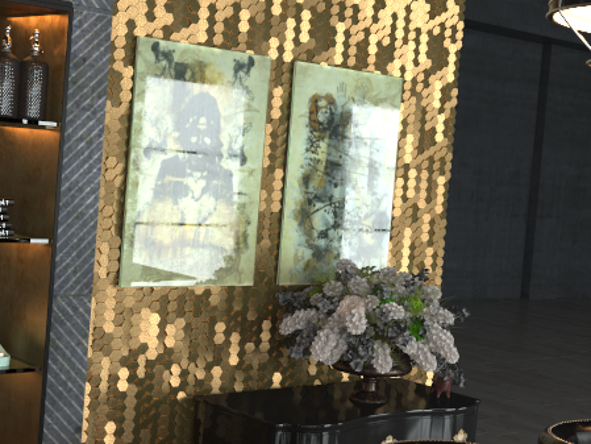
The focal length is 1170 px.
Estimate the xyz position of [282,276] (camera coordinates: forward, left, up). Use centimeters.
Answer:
(563, 6, -26)

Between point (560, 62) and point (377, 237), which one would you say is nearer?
point (377, 237)

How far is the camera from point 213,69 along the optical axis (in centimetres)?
527

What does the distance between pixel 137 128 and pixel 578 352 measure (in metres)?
8.42

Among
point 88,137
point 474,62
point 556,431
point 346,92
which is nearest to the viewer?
point 556,431

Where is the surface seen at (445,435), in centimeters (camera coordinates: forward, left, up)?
(547, -71, -101)

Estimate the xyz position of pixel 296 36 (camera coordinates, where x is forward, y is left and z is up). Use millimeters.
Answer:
(5594, -9, 887)

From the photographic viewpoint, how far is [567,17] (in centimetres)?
237

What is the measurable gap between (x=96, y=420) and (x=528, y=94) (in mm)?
13001

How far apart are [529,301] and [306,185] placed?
39.4 ft

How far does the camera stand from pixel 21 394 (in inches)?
185

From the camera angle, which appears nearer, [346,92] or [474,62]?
[346,92]

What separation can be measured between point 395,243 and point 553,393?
4384 mm

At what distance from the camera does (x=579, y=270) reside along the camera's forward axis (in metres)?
18.0

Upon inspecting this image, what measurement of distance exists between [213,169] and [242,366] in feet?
3.17

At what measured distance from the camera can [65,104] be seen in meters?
4.51

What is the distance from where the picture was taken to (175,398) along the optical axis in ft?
17.5

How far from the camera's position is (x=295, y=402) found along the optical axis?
5.37 m

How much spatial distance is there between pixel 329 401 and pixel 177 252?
3.28 feet

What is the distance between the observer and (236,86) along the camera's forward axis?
5.36 metres

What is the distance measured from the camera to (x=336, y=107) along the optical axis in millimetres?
5746

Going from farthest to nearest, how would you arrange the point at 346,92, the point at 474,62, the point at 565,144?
the point at 565,144
the point at 474,62
the point at 346,92

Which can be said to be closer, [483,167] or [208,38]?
[208,38]
